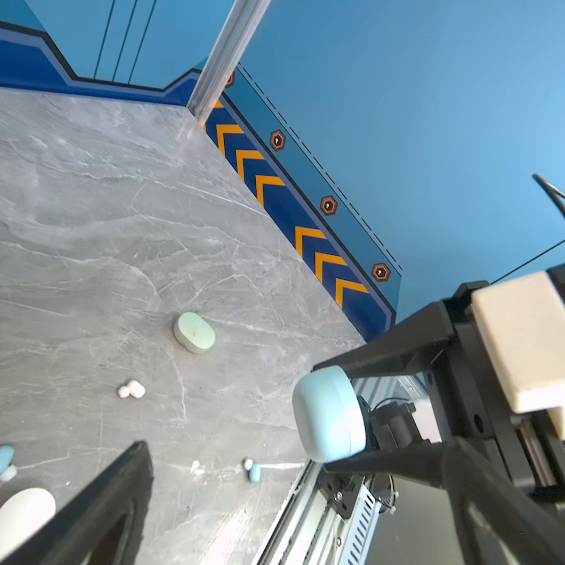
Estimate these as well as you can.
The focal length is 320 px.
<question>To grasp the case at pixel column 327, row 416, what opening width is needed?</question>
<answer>Roughly 3.2 cm.</answer>
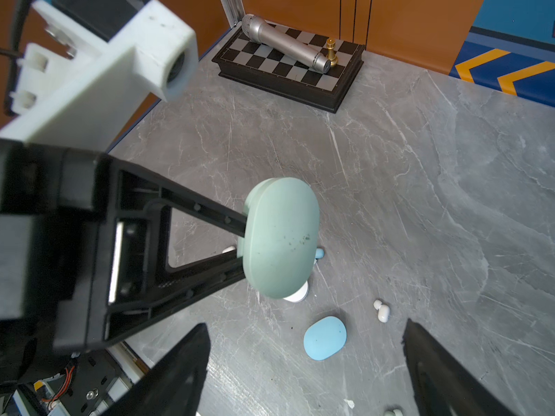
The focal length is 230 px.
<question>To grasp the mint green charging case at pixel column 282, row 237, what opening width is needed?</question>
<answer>Roughly 3.8 cm.</answer>
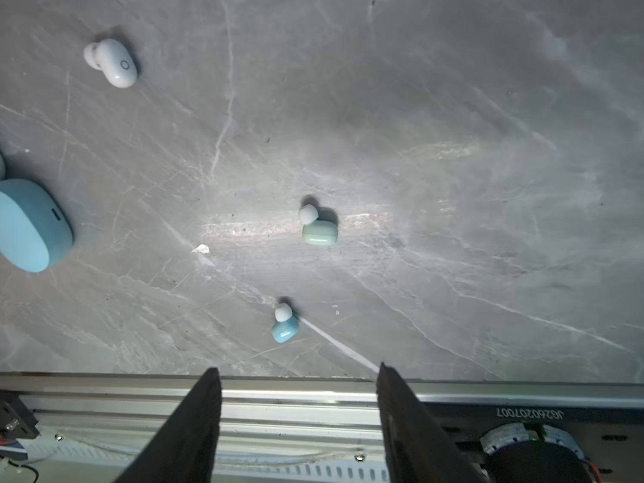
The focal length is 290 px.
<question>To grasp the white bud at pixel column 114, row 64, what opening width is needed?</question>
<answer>Roughly 1.7 cm.</answer>
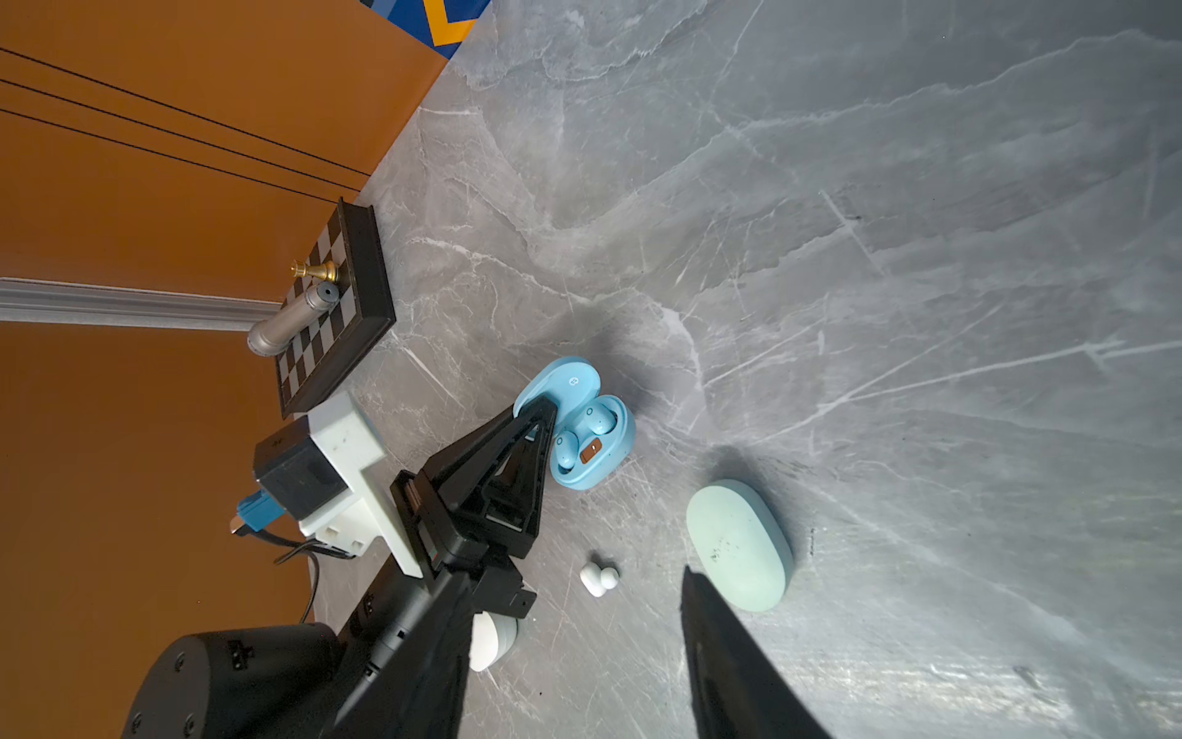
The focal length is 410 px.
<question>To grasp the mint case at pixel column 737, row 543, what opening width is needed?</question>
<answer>Roughly 4.3 cm.</answer>
